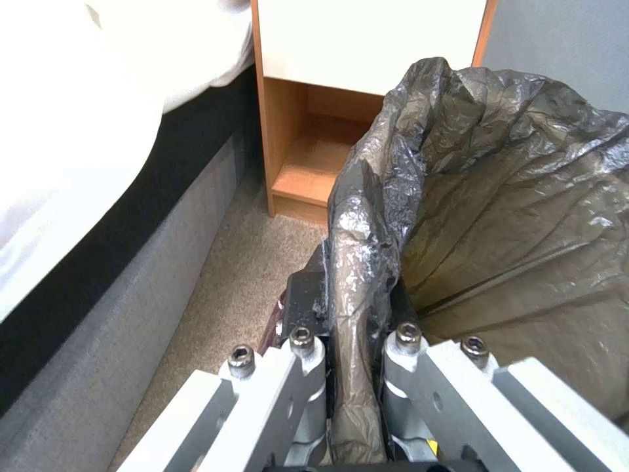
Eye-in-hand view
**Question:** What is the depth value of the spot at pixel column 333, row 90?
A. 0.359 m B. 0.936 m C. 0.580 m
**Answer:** B

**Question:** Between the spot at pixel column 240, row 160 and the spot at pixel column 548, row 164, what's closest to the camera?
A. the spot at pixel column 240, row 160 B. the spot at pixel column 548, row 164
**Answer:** B

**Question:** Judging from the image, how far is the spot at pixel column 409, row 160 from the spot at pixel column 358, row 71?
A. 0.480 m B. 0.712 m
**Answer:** A

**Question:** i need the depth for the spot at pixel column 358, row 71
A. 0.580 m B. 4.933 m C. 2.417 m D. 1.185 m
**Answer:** A

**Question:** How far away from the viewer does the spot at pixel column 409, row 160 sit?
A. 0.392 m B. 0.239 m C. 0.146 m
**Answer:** C

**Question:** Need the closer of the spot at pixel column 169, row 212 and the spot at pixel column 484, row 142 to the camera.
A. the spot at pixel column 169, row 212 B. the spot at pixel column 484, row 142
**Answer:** B

